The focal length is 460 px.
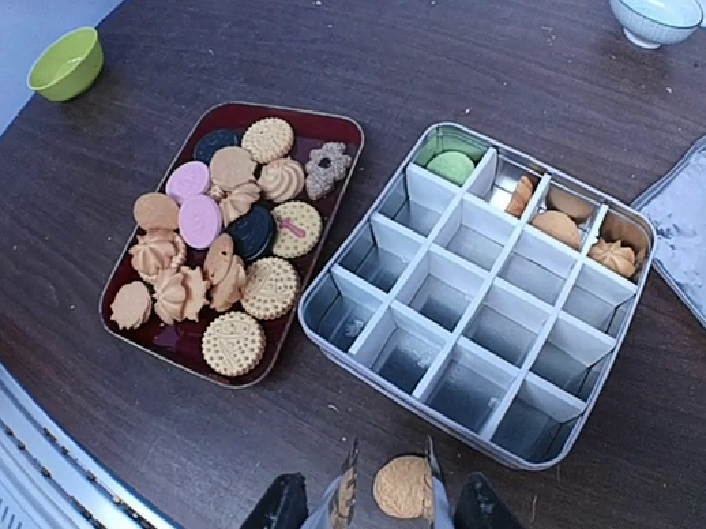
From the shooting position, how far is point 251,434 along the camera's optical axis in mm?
306

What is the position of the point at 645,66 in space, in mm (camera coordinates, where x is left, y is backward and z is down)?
(-309, -390, -209)

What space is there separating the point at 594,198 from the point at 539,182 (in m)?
0.043

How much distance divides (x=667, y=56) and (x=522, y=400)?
16.25 inches

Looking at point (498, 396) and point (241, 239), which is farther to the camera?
point (241, 239)

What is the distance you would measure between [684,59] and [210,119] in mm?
518

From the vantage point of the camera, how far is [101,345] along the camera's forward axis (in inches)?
13.86

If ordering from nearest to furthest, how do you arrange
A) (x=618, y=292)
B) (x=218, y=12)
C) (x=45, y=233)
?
(x=618, y=292) < (x=45, y=233) < (x=218, y=12)

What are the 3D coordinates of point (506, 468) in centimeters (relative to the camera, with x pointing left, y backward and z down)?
(-9.8, -27.1, 13.4)

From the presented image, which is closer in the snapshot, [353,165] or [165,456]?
[165,456]

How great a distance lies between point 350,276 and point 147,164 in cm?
27.0

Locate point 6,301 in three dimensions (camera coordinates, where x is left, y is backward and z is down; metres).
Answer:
(0.362, -0.389, 0.042)

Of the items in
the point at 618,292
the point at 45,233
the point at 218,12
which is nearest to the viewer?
the point at 618,292

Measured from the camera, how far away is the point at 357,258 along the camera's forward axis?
12.20 inches

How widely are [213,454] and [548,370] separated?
0.239m

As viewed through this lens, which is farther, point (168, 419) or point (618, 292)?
point (168, 419)

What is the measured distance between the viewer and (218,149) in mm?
396

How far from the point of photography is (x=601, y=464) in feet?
0.852

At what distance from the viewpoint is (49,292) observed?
1.259 ft

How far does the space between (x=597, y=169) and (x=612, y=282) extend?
13.5 centimetres

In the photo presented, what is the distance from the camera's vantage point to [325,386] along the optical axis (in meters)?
0.313

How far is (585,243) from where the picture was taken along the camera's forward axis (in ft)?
0.896

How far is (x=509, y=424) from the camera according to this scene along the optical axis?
27.7 centimetres
